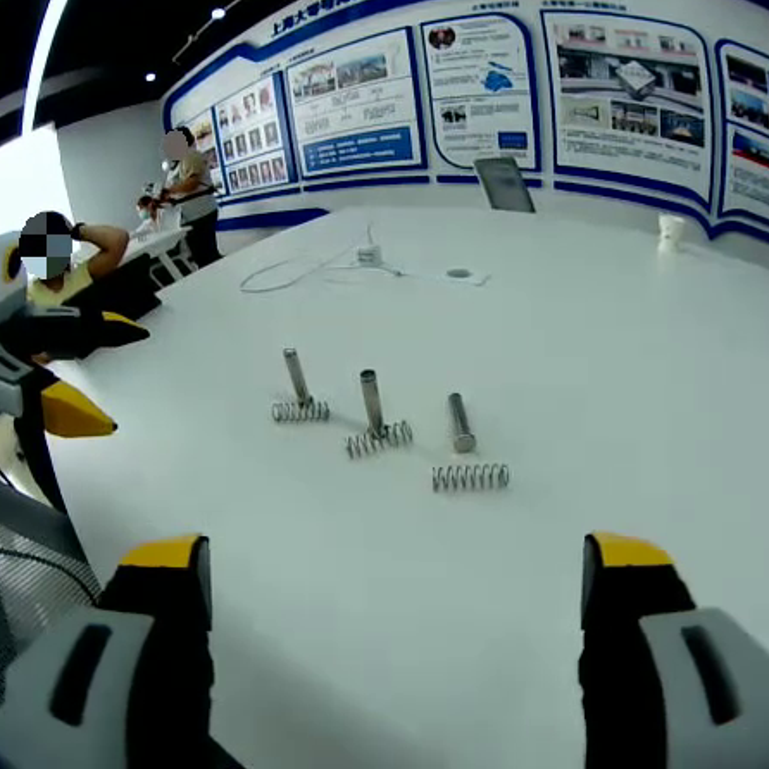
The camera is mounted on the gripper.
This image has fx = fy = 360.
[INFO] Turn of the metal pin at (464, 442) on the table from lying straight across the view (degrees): 89°
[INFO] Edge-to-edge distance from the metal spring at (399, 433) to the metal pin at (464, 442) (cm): 3.2 centimeters
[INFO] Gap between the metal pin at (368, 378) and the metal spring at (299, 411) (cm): 4.6 centimeters
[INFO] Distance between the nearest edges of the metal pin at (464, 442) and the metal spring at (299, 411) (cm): 10.4 centimeters
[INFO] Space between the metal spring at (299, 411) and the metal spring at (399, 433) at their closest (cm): 4.2 centimeters
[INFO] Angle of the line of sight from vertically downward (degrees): 53°
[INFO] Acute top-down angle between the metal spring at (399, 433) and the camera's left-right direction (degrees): 14°
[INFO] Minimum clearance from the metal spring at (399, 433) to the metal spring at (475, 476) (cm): 4.3 centimeters
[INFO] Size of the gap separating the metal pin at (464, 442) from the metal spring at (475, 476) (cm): 1.7 centimeters
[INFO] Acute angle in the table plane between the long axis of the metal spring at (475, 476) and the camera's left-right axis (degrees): 4°
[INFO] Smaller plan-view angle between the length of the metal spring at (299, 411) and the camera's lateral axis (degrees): 2°
